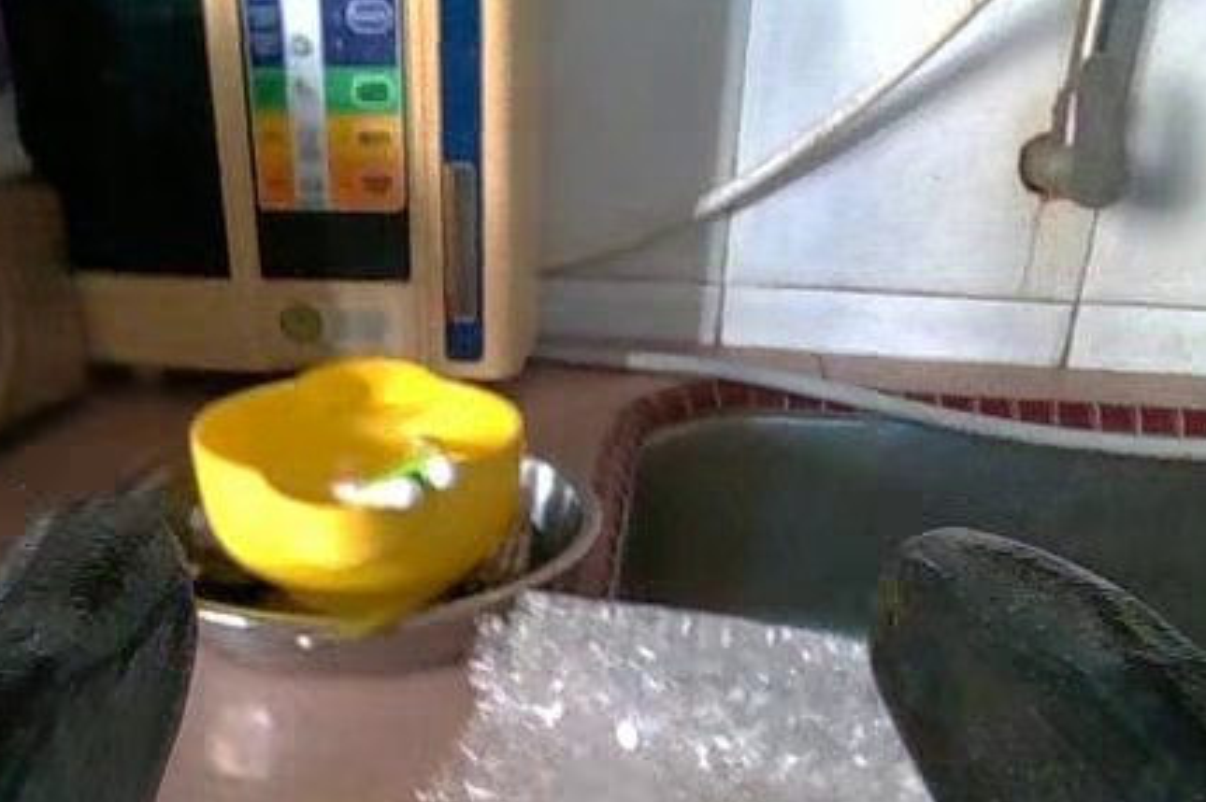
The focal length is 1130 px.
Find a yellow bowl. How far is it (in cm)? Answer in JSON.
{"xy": [346, 422], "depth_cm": 42.9}
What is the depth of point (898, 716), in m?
0.103
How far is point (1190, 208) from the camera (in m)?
0.597
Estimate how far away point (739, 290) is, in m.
0.658
